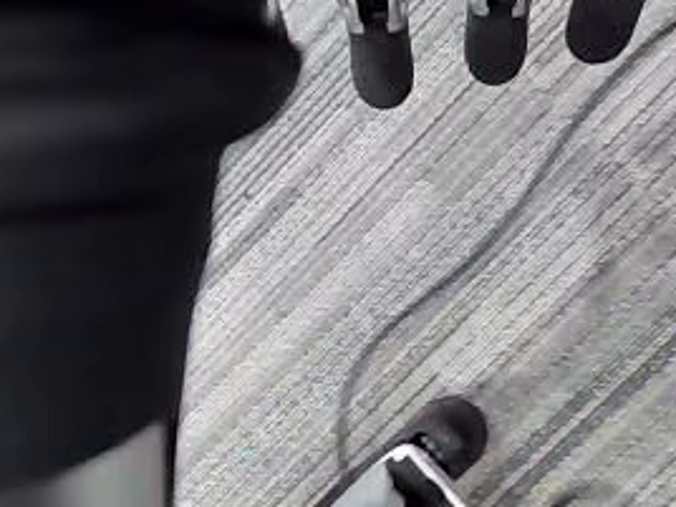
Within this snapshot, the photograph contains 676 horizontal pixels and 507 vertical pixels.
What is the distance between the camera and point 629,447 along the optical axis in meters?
0.54

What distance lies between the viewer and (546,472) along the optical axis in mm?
553

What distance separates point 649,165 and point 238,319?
34.0cm

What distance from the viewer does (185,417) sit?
635 mm

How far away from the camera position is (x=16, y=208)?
51 millimetres

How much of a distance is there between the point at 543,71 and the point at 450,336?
212 mm

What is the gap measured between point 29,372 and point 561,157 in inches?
21.16

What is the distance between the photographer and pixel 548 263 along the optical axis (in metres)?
0.56

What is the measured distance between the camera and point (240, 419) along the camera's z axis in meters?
0.62

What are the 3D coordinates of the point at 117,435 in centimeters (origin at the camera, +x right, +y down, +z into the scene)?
(-1.7, 1.4, 6.3)

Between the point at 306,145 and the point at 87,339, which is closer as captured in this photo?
the point at 87,339

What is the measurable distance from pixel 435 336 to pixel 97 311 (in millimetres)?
531

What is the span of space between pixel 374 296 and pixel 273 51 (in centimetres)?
53.1

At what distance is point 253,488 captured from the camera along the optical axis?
61.4 centimetres

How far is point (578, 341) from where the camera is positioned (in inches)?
21.57

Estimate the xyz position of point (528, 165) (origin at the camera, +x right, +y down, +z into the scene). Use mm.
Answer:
(143, -67, 560)

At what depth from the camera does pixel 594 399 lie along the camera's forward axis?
0.55 meters

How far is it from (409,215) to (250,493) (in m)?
0.25

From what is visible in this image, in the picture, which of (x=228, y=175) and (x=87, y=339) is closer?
(x=87, y=339)

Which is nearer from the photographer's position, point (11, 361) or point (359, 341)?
point (11, 361)

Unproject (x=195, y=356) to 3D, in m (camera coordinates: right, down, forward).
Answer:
(-0.115, 0.083, 0.635)
